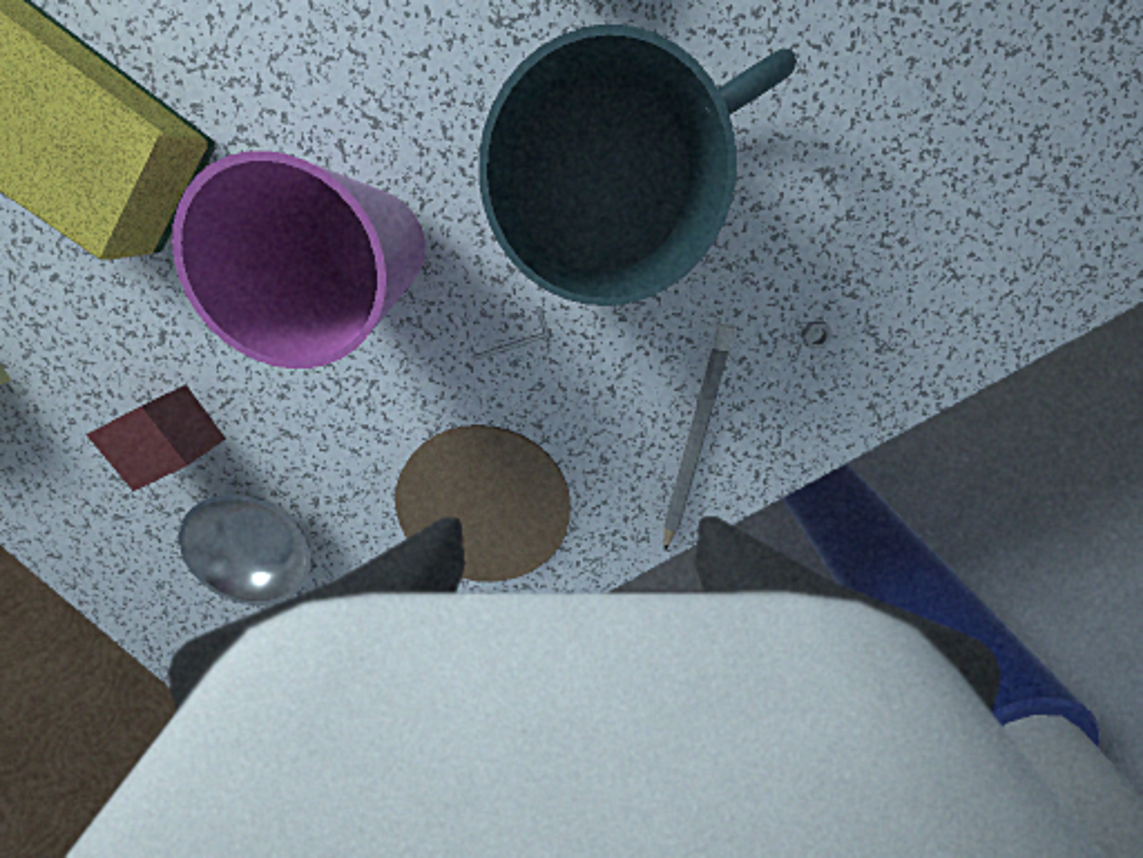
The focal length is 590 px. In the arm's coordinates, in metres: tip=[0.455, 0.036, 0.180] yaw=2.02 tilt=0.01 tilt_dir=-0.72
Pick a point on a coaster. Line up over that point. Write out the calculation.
Coaster: pixel (487, 497)
Spot straight below the gripper: (581, 322)
Gap right in the picture ≈ -0.055 m
Gap up in the picture ≈ -0.101 m
Picture right, in the arm's axes = (cos(yaw), sin(yaw)) = (cos(2.02), sin(2.02)) = (-0.434, 0.901)
Picture up, in the arm's axes = (-sin(yaw), cos(yaw)) = (-0.901, -0.434)
Move = gap right × picture right + gap up × picture up = -0.055 × (-0.434, 0.901) + (-0.101) × (-0.901, -0.434) = (0.115, -0.006) m
Goal = tip + move = (0.455, 0.036) + (0.115, -0.006) = (0.570, 0.030) m
Length of the move = √(0.115² + (-0.006)²) = 0.115 m
Already lined up (within 0.02 m)? 0.115 ≥ 0.02, so no
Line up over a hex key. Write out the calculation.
Hex key: pixel (519, 342)
Spot straight below the gripper: (581, 322)
Gap right in the picture ≈ -0.033 m
Gap up in the picture ≈ -0.009 m
Picture right, in the arm's axes = (cos(yaw), sin(yaw)) = (cos(2.02), sin(2.02)) = (-0.434, 0.901)
Picture up, in the arm's axes = (-sin(yaw), cos(yaw)) = (-0.901, -0.434)
Move = gap right × picture right + gap up × picture up = -0.033 × (-0.434, 0.901) + (-0.009) × (-0.901, -0.434) = (0.022, -0.026) m
Goal = tip + move = (0.455, 0.036) + (0.022, -0.026) = (0.477, 0.010) m
Length of the move = √(0.022² + (-0.026)²) = 0.034 m
Already lined up (within 0.02 m)? 0.034 ≥ 0.02, so no
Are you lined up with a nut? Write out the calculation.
Nut: pixel (824, 334)
Spot straight below the gripper: (581, 322)
Gap right in the picture ≈ 0.126 m
Gap up in the picture ≈ -0.006 m
Picture right, in the arm's axes = (cos(yaw), sin(yaw)) = (cos(2.02), sin(2.02)) = (-0.434, 0.901)
Picture up, in the arm's axes = (-sin(yaw), cos(yaw)) = (-0.901, -0.434)
Move = gap right × picture right + gap up × picture up = 0.126 × (-0.434, 0.901) + (-0.006) × (-0.901, -0.434) = (-0.049, 0.116) m
Goal = tip + move = (0.455, 0.036) + (-0.049, 0.116) = (0.406, 0.152) m
Length of the move = √((-0.049)² + 0.116²) = 0.126 m
Lined up (within 0.02 m)? 0.126 ≥ 0.02, so no
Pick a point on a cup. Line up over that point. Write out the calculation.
Cup: pixel (293, 258)
Spot straight below the gripper: (581, 322)
Gap right in the picture ≈ -0.129 m
Gap up in the picture ≈ 0.038 m
Picture right, in the arm's axes = (cos(yaw), sin(yaw)) = (cos(2.02), sin(2.02)) = (-0.434, 0.901)
Picture up, in the arm's axes = (-sin(yaw), cos(yaw)) = (-0.901, -0.434)
Move = gap right × picture right + gap up × picture up = -0.129 × (-0.434, 0.901) + 0.038 × (-0.901, -0.434) = (0.022, -0.133) m
Goal = tip + move = (0.455, 0.036) + (0.022, -0.133) = (0.477, -0.097) m
Length of the move = √(0.022² + (-0.133)²) = 0.135 m
Already lined up (within 0.02 m)? 0.135 ≥ 0.02, so no
